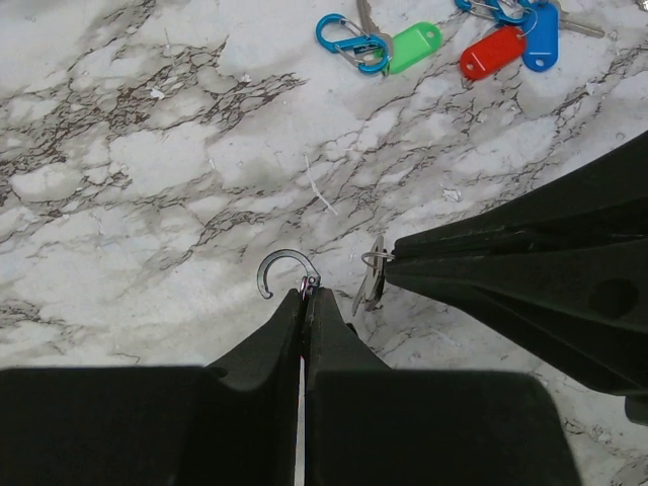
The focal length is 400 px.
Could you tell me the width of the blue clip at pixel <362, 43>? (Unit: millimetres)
About 21 mm
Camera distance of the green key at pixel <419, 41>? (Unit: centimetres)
About 25.5 cm
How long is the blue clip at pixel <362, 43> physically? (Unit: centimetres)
About 5.2 cm
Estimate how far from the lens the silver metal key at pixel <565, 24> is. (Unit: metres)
About 0.264 m
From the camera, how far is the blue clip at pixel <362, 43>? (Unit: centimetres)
About 24.8 cm
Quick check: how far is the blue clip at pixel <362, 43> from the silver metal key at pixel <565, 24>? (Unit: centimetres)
About 14.0 cm
